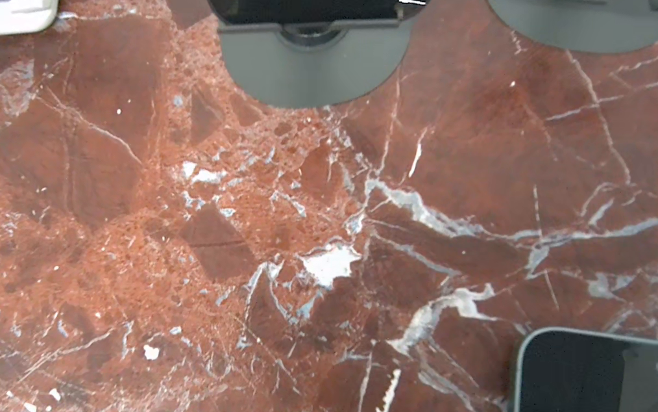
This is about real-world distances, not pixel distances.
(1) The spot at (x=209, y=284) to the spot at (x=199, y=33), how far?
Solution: About 108 mm
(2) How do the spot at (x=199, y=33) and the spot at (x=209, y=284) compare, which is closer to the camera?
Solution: The spot at (x=209, y=284)
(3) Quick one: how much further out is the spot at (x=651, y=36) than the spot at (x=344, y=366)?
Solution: About 44 mm
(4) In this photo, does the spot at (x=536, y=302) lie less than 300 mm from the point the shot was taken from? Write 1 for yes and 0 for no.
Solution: 1
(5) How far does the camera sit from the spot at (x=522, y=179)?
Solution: About 186 mm
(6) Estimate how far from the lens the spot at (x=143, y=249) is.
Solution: About 173 mm
